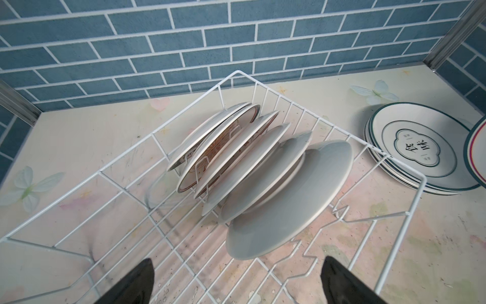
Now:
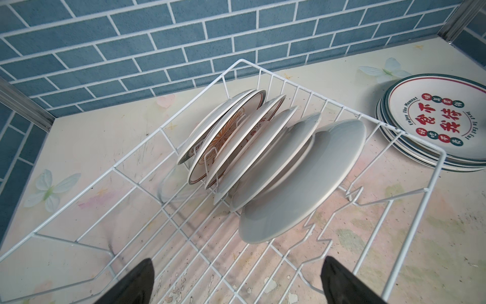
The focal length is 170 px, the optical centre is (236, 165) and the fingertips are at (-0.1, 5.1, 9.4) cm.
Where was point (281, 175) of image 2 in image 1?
[273, 189]
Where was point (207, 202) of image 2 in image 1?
[196, 210]
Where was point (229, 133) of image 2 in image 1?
[223, 143]
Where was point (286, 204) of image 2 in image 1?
[276, 219]
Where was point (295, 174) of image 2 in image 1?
[286, 190]
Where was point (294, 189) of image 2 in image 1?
[284, 204]
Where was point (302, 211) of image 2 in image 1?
[293, 228]
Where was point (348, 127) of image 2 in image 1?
[337, 148]
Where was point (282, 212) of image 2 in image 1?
[272, 227]
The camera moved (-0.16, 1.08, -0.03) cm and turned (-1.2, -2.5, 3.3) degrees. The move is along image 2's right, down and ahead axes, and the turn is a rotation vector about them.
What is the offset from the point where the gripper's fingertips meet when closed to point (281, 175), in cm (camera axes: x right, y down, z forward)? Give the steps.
Same point in image 1: (273, 189)
Lens distortion: small
Corrected for the turn = (273, 189) rotated by (1.2, 2.5, -3.3) degrees = (282, 183)
Parallax in y = 183 - 175 = 8 px, too small to triangulate
Depth by eye ≈ 18.0 cm
Right of the camera ≈ 4.8 cm
Down from the camera ≈ 0.9 cm
Offset = (right, down, depth) - fingertips = (4.8, 0.9, 18.0) - (-0.1, 5.1, 9.4) = (4.9, -4.2, 8.6) cm
If I closed now, would that point be between the fingertips? no
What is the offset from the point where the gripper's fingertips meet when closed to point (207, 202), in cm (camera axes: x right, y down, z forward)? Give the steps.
Same point in image 1: (196, 210)
Lens distortion: small
Corrected for the turn = (196, 210) rotated by (1.2, 2.5, -3.3) degrees = (206, 208)
Parallax in y = 208 - 202 = 6 px, too small to triangulate
Depth by eye ≈ 32.8 cm
Right of the camera ≈ -5.6 cm
Down from the camera ≈ 6.5 cm
Offset = (right, down, depth) - fingertips = (-5.6, 6.5, 32.8) - (-0.1, 5.1, 9.4) = (-5.5, 1.4, 23.4) cm
If I closed now, would that point be between the fingertips? no
